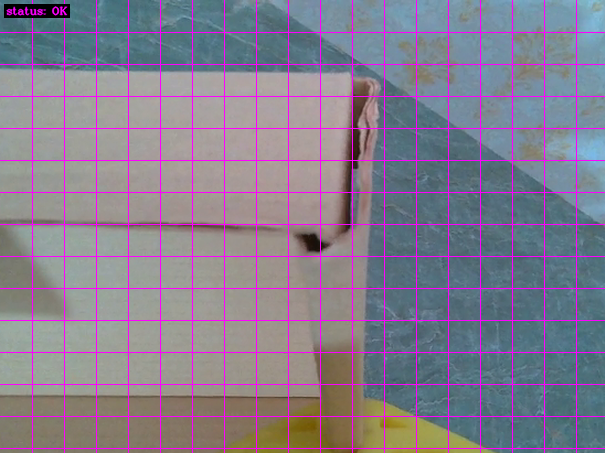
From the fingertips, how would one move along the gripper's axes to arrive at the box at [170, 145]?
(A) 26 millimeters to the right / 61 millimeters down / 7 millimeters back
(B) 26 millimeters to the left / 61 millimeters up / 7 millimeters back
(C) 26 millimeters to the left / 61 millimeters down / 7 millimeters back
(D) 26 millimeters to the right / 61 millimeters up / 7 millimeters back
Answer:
B
